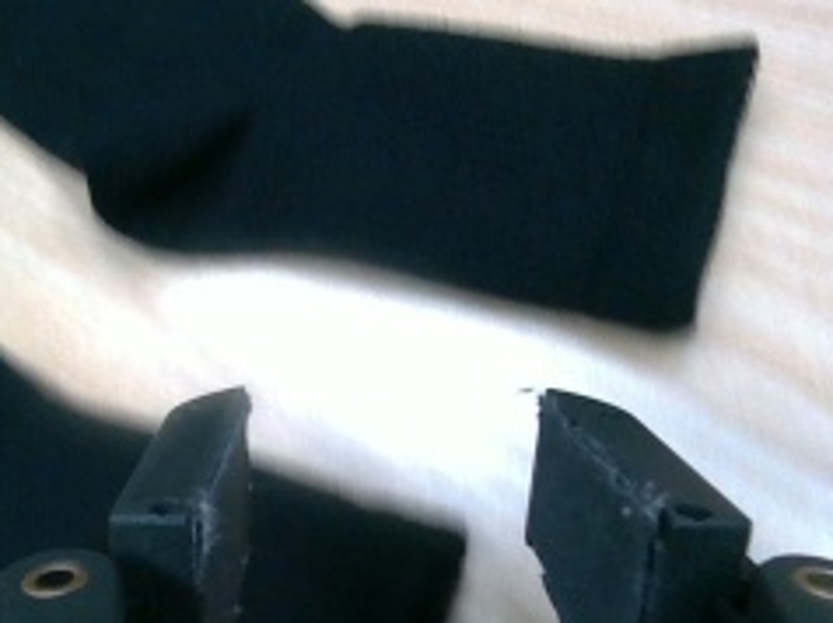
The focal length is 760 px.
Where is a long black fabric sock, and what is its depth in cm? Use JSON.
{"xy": [491, 166], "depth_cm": 16.8}
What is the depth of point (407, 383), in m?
0.15
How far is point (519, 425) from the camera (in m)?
0.14
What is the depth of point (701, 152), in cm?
16.1
